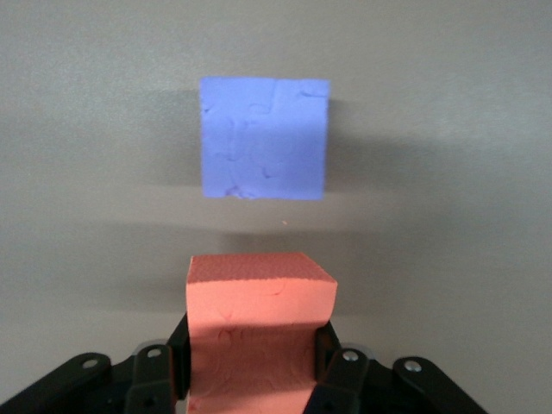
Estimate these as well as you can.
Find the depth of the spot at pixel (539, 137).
9.1 in
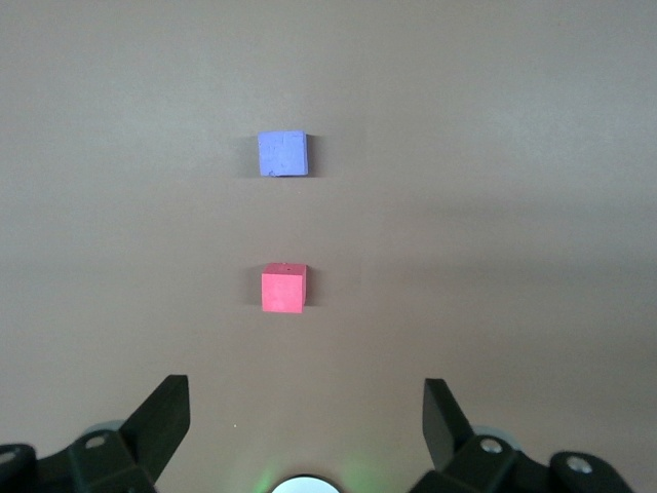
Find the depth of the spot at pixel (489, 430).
27.2 in
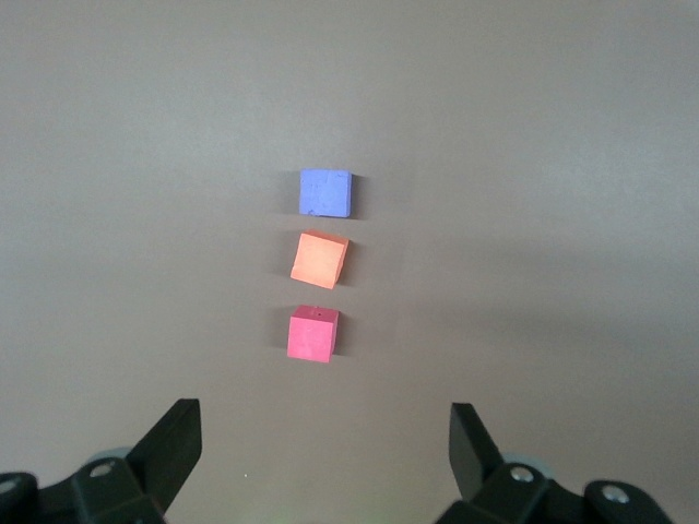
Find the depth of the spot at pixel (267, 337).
25.5 in
